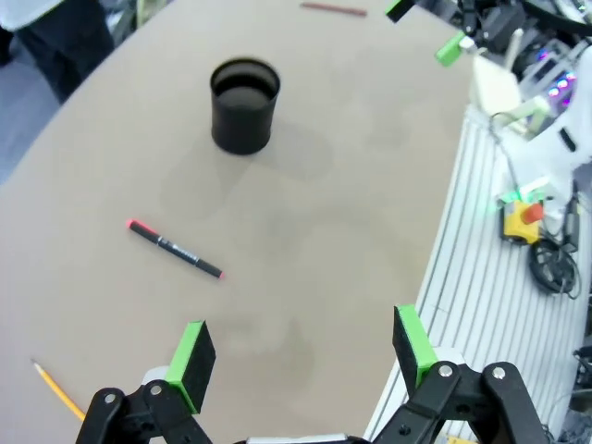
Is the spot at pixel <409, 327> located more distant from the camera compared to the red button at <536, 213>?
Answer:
No
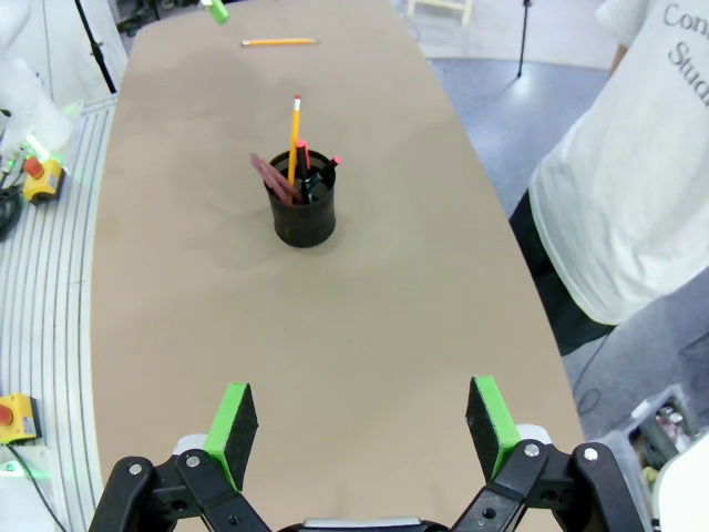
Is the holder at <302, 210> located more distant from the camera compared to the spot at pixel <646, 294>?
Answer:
No
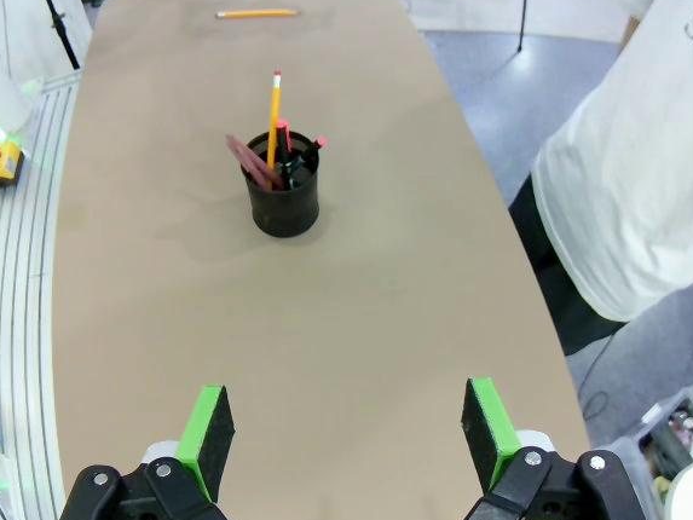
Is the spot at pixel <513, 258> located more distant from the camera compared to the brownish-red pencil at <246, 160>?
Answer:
Yes
